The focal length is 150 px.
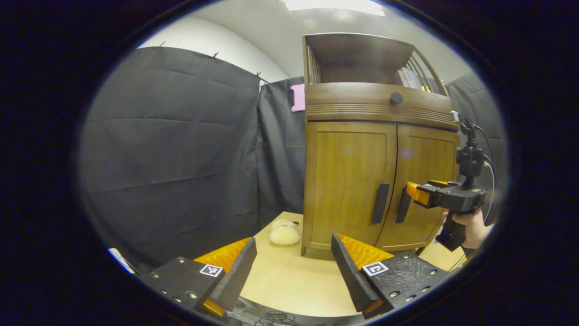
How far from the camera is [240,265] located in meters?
0.085

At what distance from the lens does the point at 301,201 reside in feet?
3.795

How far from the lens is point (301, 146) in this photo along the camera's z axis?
1119mm

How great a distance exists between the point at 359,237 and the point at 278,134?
0.993 meters

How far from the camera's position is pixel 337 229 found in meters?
0.433

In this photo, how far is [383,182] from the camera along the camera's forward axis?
362 millimetres

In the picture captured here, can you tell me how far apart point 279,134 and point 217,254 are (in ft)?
3.666

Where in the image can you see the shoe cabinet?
[353, 172]

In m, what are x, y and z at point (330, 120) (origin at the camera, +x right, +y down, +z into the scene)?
(0.121, -0.148, 0.392)

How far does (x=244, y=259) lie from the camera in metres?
0.097

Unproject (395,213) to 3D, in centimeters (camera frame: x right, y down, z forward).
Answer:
(34.9, 18.0, 35.3)

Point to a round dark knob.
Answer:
(396, 98)

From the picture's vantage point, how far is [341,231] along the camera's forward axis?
1.408 ft

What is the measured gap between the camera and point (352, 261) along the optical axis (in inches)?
3.24
